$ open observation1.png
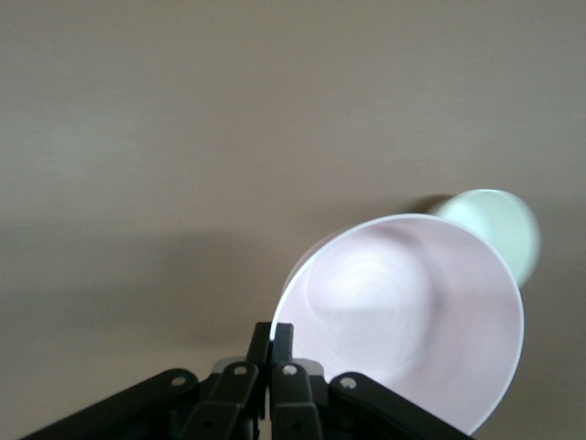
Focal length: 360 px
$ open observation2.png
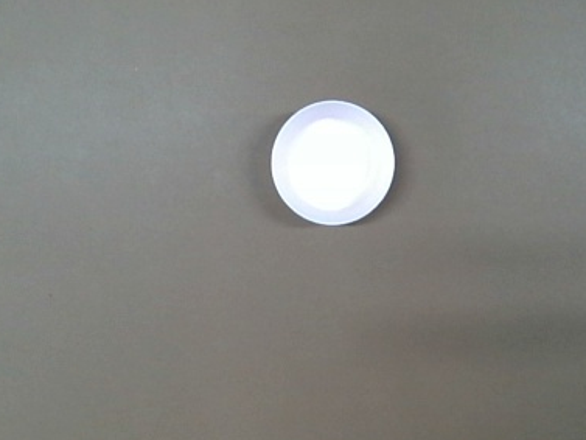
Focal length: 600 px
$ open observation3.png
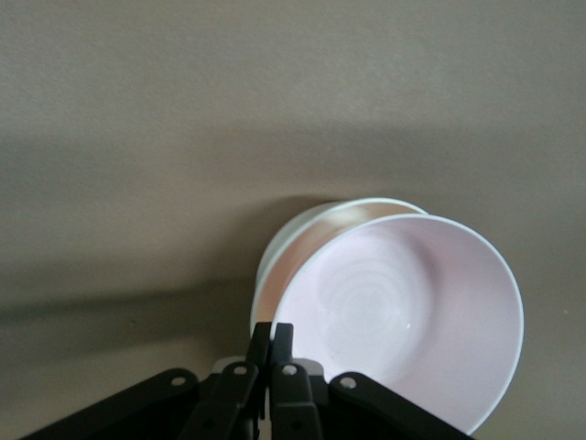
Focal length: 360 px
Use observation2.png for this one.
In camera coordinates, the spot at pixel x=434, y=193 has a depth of 0.637 m.
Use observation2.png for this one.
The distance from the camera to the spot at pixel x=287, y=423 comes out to 0.654 m.
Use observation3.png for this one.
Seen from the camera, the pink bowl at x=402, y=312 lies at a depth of 0.189 m.
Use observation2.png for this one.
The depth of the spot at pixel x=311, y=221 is 0.641 m.
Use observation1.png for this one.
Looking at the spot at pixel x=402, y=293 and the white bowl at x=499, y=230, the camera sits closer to the spot at pixel x=402, y=293.
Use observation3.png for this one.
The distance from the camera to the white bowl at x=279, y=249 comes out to 0.176 m.
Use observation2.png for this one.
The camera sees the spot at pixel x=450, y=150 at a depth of 0.634 m.
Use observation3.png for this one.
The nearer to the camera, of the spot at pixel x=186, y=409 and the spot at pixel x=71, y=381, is the spot at pixel x=186, y=409.
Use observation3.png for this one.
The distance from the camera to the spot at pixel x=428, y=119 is 0.212 m.
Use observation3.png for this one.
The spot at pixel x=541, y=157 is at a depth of 0.244 m.
